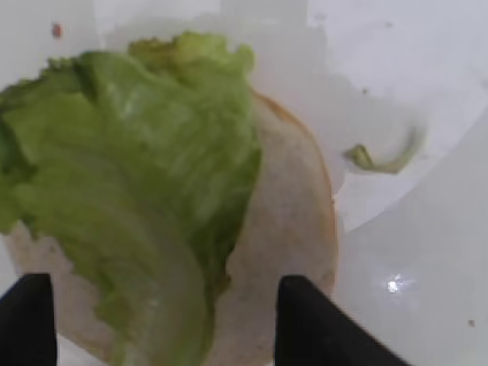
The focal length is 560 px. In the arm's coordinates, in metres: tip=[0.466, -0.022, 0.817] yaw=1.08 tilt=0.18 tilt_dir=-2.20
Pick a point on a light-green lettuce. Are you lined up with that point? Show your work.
Light-green lettuce: pixel (129, 170)
Going straight down, the gripper lands at: (191, 229)
Gap right in the image ~ -0.008 m
Gap up in the image ~ 0.033 m
Image right, in the arm's axes = (cos(yaw), sin(yaw)) = (cos(1.08), sin(1.08)) = (0.471, 0.882)
Image up, in the arm's axes = (-sin(yaw), cos(yaw)) = (-0.882, 0.471)
Move = gap right * image right + gap up * image up = -0.008 * (0.471, 0.882) + 0.033 * (-0.882, 0.471) = (-0.033, 0.008) m
Target = tip + move = (0.466, -0.022) + (-0.033, 0.008) = (0.433, -0.014) m
Distance to move = sqrt((-0.033)**2 + 0.008**2) = 0.034 m
Lined up (within 0.02 m)? 0.034 >= 0.02, so no
